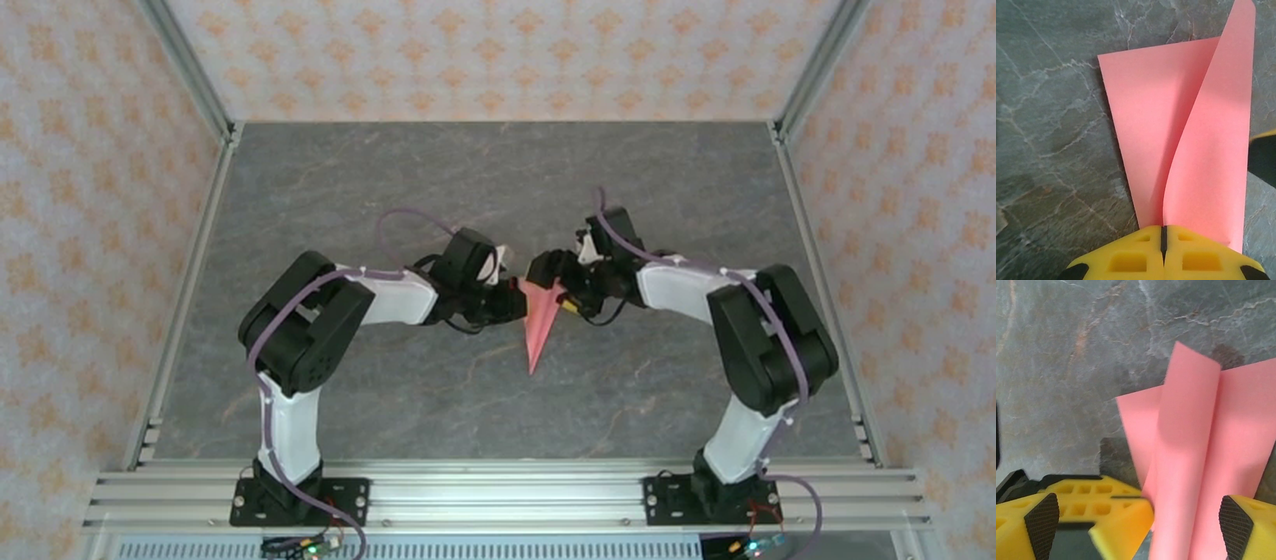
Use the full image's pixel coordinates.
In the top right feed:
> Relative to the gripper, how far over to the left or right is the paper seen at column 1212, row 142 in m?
Right 0.02 m
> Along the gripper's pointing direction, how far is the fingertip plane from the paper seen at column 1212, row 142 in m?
0.03 m
